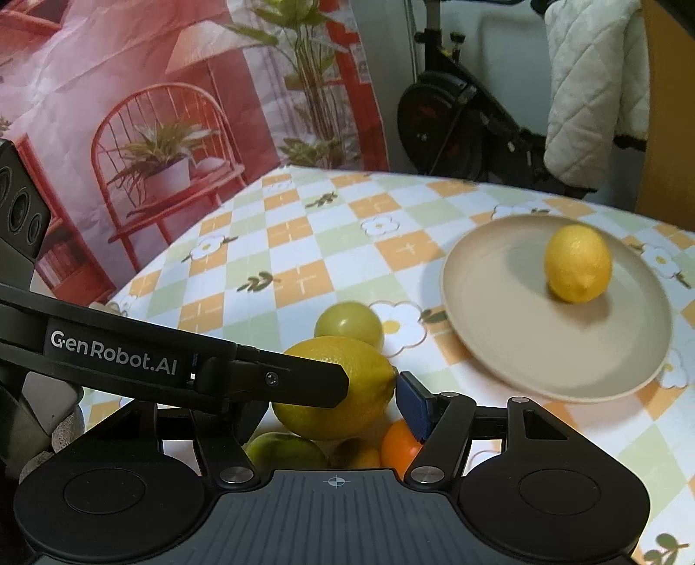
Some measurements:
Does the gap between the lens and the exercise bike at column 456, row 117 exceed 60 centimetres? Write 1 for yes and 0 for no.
1
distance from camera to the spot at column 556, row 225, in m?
0.248 metres.
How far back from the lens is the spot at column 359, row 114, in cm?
95.4 centimetres.
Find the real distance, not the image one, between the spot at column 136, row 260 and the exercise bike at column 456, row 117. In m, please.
1.164 metres.
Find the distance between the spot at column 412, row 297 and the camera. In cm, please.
26.2 centimetres.
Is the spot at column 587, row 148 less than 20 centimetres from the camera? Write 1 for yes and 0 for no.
0
